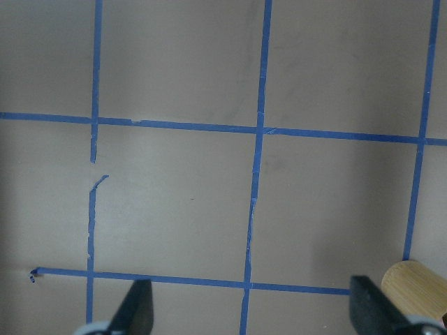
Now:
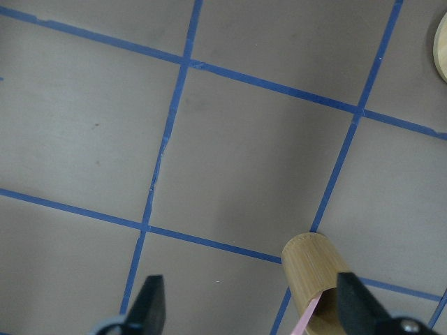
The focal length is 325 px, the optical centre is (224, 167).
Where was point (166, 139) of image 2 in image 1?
[254, 199]
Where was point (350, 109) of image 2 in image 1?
[412, 140]
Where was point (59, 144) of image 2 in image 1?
[161, 223]
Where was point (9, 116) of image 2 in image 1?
[116, 206]
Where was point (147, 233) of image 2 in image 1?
[251, 290]
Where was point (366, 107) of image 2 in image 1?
[427, 136]
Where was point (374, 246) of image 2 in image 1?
out of view
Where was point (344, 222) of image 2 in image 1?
[434, 245]
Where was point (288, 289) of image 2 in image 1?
hidden
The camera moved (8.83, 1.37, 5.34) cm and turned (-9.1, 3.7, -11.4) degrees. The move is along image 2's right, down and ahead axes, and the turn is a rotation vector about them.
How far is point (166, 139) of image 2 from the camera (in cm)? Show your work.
In image 1: (254, 199)
Lens distortion: small
Without the rotation = (254, 199) rotated by (9.1, -3.7, 11.4) degrees = (231, 151)
Parallax in x = 231 − 166 = 65 px
Pixels from centre = 231 − 224 = 7 px
Depth = (focal length × move right − pixels from centre × move ahead) / parallax = (325 × 8.83 − 7 × 5.34) / 65 = (2869.75 − 37.38) / 65 = 2832.37 / 65 = 43.6 cm
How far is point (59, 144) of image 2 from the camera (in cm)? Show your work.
In image 1: (161, 223)
Lens distortion: small
Without the rotation = (161, 223) rotated by (9.1, -3.7, 11.4) degrees = (135, 156)
Parallax in x = 135 − 59 = 76 px
Pixels from centre = 135 − 224 = -89 px
Depth = (focal length × move right − pixels from centre × move ahead) / parallax = (325 × 8.83 − (-89) × 5.34) / 76 = (2869.75 − (-475.26)) / 76 = 3345.01 / 76 = 44.0 cm
